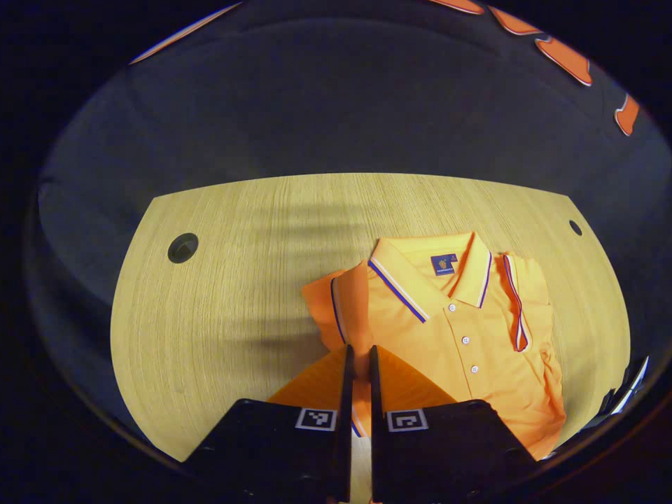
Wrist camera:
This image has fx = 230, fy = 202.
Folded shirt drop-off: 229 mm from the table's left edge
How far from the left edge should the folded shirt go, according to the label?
The label says it should go 229 mm from the table's left edge.

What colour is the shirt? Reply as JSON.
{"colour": "orange"}

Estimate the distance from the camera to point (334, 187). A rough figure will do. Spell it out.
Fourteen inches.

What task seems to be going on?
Folding a shirt

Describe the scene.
A gripper with two orange fingers is holding part of a short-sleeved collared garment that lies partly folded on a light wood-grain table. The table has a round dark hole near each side, and the area beyond it is dark.

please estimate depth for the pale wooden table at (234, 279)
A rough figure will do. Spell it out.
Ten inches.

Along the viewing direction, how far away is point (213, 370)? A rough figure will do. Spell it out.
Eight inches.

